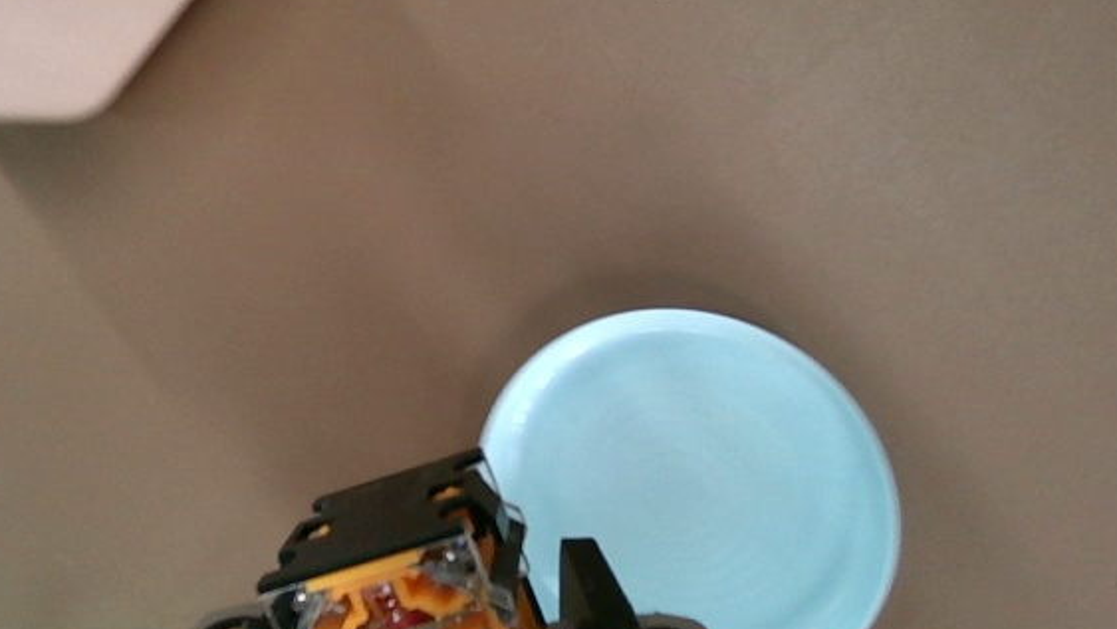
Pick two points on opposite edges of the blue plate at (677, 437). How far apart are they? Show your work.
Actual size ≈ 18.4 cm
Edges: (485, 431), (898, 530)
Size in pixels = sqrt((898 - 485)^2 + (530 - 431)^2) = 425 px
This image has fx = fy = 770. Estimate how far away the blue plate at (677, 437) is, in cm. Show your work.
Distance from the camera = focal length * actual size / size in pixels = 770 * 18.4 / 425 = 33.3 cm
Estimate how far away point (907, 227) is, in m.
0.317
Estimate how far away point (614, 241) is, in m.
0.356
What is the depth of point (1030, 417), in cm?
31.2
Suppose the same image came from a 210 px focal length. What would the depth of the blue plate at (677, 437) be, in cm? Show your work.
Distance from the camera = focal length * actual size / size in pixels = 210 * 18.4 / 425 = 9.1 cm
